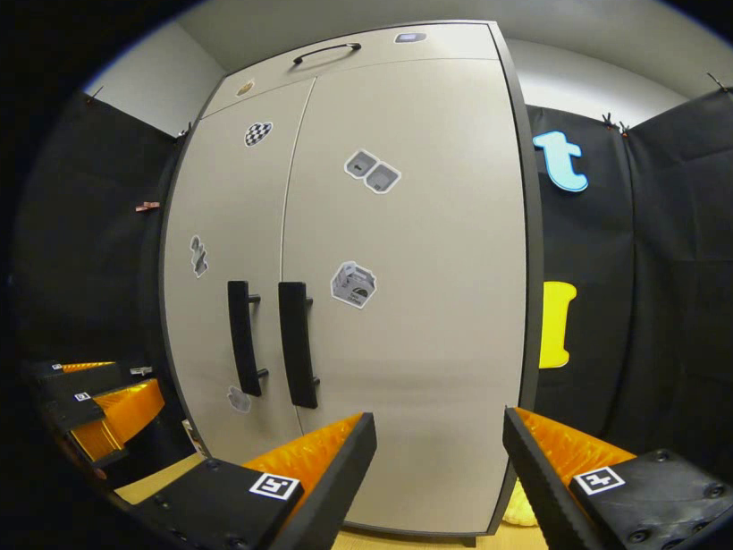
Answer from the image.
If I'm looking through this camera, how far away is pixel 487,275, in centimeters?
Its depth is about 25.6 cm.
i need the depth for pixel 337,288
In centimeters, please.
It's about 29.7 cm away.
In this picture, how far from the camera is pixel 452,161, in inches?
Roughly 10.5 in from the viewpoint.
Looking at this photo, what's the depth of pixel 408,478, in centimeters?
Pixel 408,478 sits about 27.7 cm away.
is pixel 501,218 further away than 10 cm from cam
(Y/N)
Y
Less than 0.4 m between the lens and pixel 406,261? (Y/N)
Y
